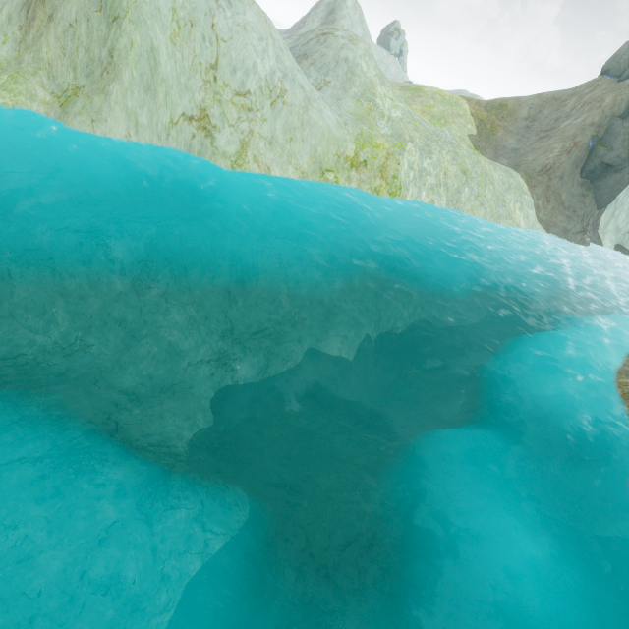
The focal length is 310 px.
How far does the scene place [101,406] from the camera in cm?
1183

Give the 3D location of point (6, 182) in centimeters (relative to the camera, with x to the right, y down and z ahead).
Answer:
(-1425, -611, 1455)

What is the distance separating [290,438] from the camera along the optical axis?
50.5 feet

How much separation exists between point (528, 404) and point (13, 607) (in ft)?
62.9

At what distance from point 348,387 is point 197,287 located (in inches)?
430

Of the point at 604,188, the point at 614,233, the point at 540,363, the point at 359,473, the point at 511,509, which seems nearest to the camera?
the point at 511,509

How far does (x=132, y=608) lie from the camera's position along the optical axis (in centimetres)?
656

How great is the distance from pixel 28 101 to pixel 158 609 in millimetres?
22516

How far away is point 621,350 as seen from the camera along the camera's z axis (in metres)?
18.0

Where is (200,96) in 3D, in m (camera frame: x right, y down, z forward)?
(-6.41, -12.29, 17.75)

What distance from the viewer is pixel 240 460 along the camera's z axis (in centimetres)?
1418

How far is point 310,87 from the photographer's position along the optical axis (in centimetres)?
2134

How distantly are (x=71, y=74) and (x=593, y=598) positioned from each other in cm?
2916

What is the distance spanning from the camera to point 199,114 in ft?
58.8

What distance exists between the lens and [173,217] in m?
17.2

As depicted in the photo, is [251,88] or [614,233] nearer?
[251,88]

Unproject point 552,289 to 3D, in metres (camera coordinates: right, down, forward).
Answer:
(24.82, -2.61, 32.75)

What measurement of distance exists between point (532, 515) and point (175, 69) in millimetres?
24967

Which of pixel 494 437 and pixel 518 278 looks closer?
pixel 494 437

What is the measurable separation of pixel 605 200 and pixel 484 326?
2265 centimetres

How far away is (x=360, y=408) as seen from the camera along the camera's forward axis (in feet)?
67.6

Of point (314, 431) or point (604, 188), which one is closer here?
point (314, 431)

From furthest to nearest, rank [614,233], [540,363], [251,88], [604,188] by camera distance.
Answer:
[614,233], [604,188], [251,88], [540,363]
